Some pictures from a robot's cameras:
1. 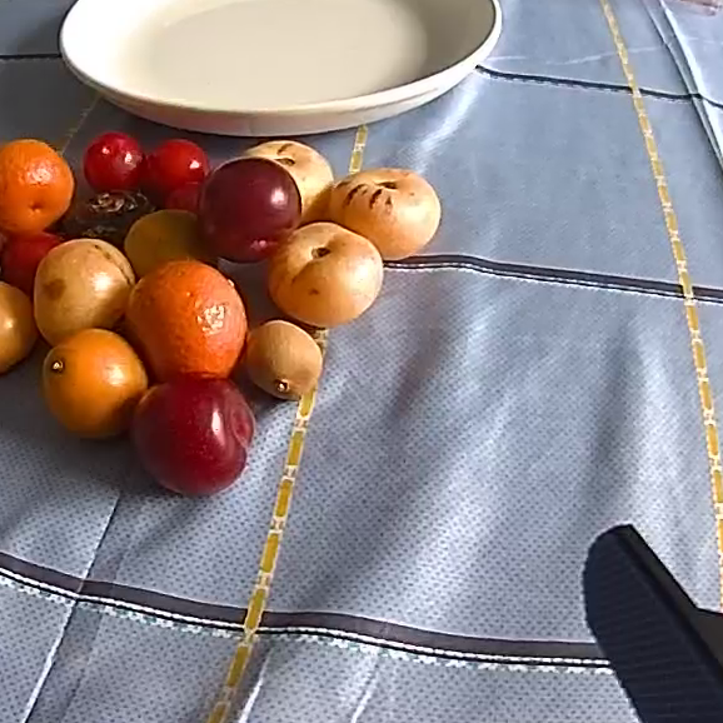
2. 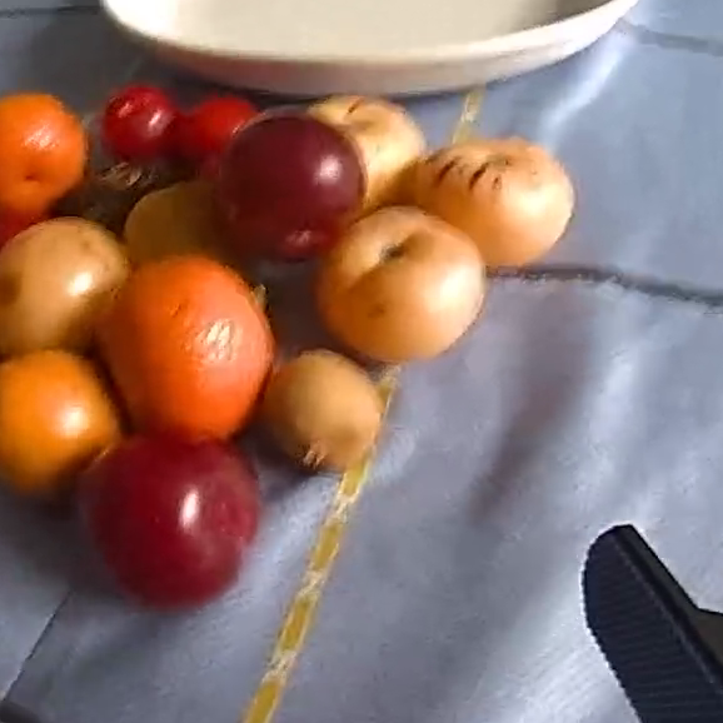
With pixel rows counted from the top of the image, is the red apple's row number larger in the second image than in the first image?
yes

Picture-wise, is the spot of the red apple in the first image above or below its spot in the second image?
above

